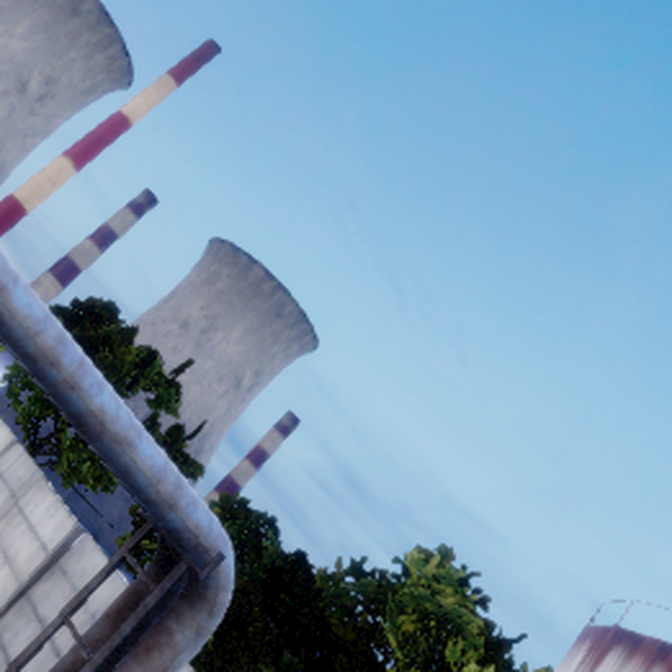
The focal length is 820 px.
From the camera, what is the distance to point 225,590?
10.9 metres

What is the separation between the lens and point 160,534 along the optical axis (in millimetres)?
11167

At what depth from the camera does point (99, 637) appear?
11.2 m

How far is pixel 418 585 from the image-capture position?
17.0 meters

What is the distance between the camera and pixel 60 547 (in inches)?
802

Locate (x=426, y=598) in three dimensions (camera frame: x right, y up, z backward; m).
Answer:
(1.33, -4.19, -15.79)

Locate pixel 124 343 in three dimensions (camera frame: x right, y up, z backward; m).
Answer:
(-8.30, -0.16, -31.86)

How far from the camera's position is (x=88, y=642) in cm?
1116

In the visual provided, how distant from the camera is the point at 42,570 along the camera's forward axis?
20.3 metres

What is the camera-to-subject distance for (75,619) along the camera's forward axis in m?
18.9

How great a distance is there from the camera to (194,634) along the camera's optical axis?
10803 mm

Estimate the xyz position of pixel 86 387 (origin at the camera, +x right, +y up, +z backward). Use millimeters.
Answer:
(-2758, -516, -9004)
